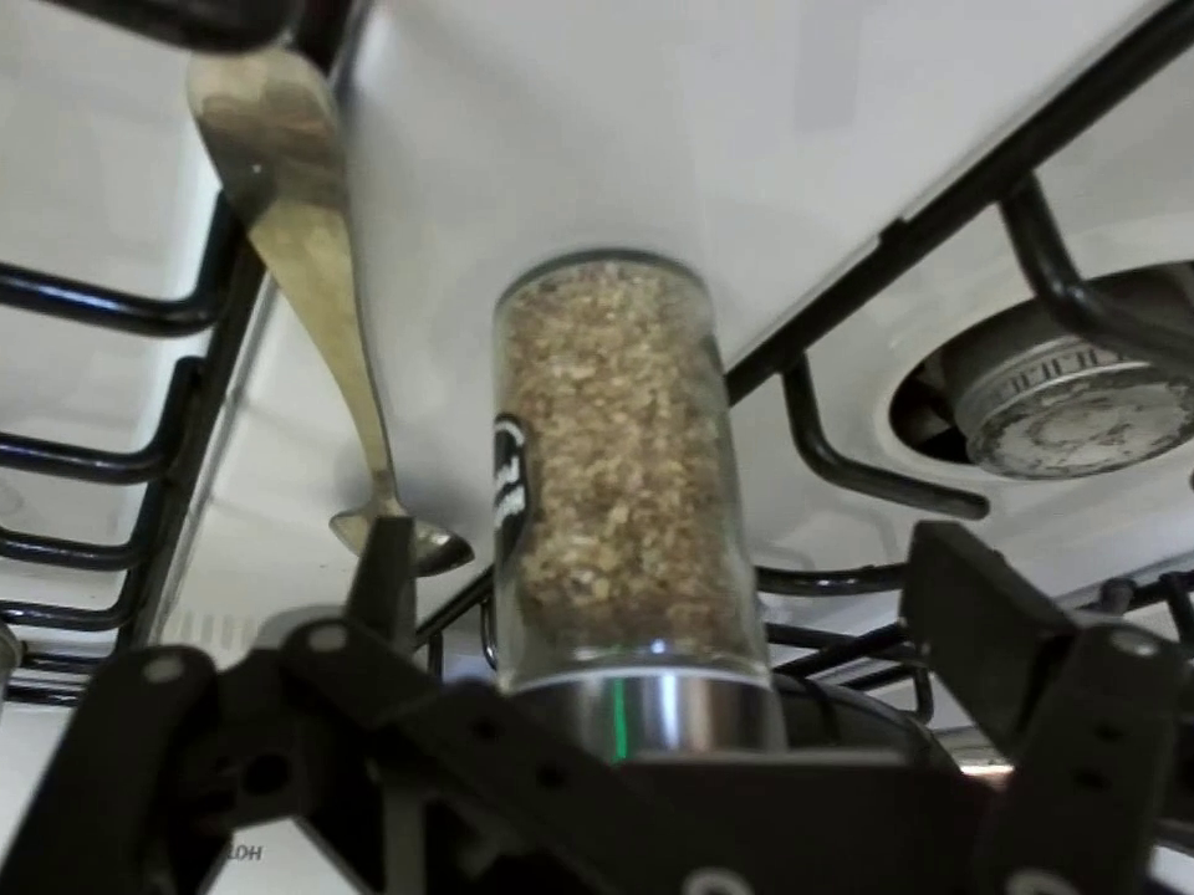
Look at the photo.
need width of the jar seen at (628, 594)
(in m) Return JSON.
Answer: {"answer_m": 0.044}
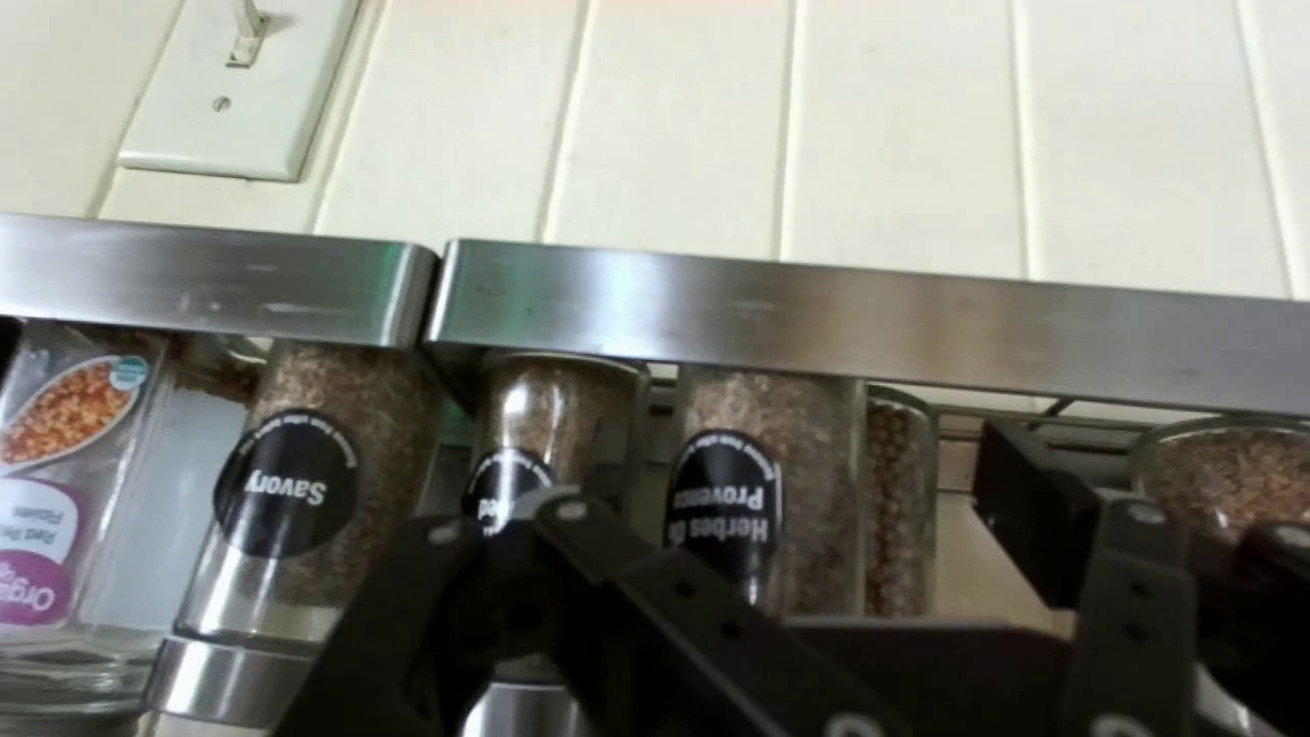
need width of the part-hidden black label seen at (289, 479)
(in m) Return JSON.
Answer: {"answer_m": 0.029}
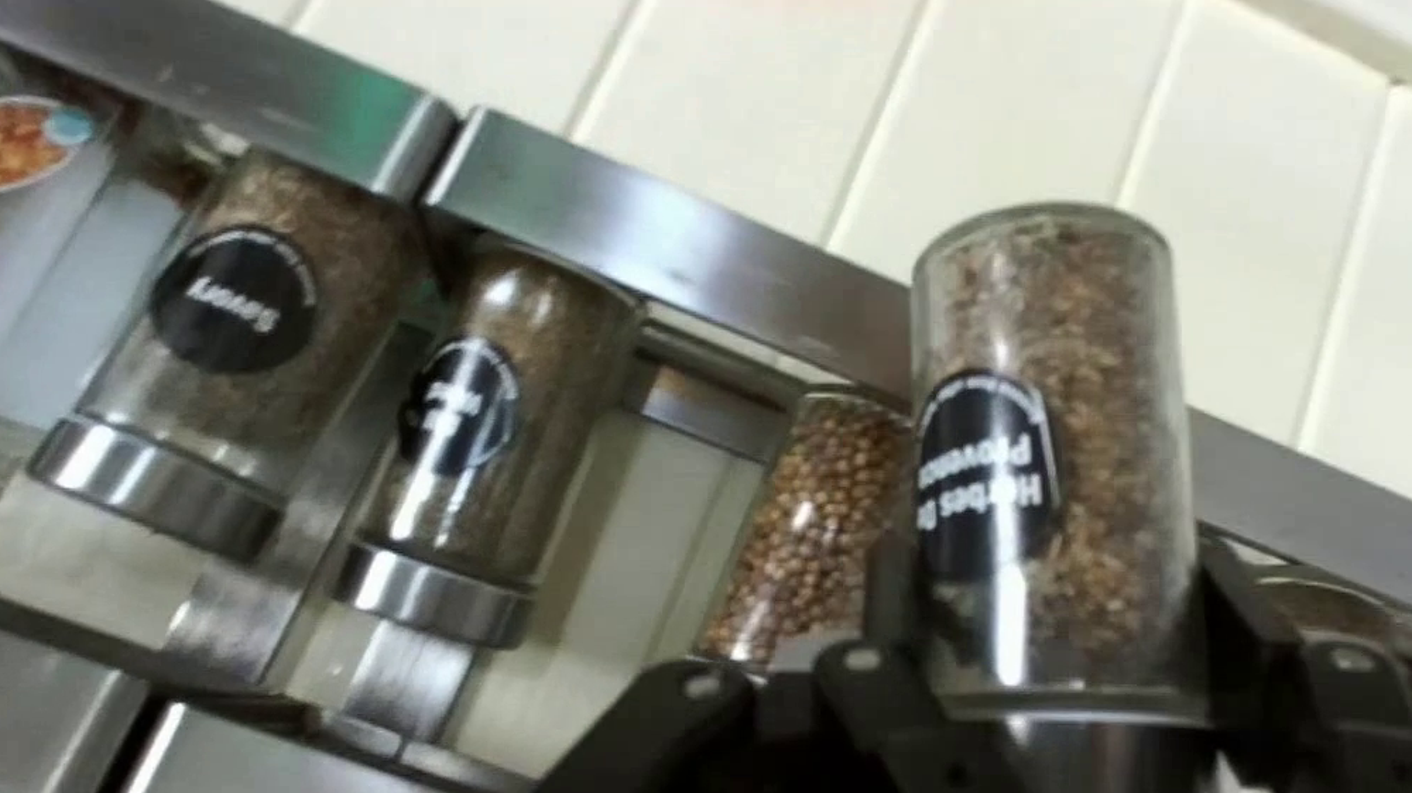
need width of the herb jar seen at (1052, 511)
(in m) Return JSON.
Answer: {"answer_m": 0.039}
